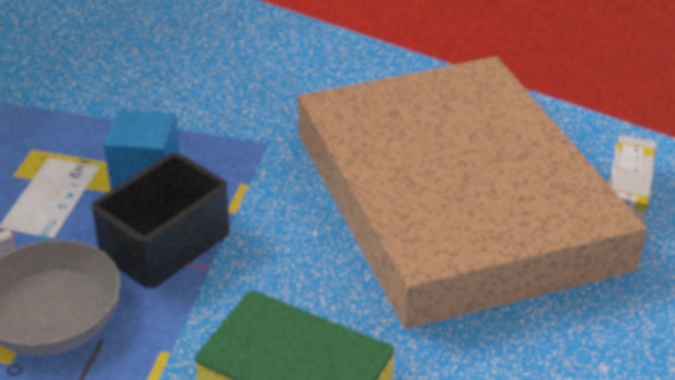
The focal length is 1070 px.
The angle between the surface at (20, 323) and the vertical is 90 deg.
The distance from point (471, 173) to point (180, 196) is 0.23 meters.
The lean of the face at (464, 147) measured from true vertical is 90 deg.
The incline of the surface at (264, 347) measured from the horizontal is 0 deg.
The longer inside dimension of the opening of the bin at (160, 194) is 0.08 meters.
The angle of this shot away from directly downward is 50 deg.
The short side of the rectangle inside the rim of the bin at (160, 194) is 0.05 meters.
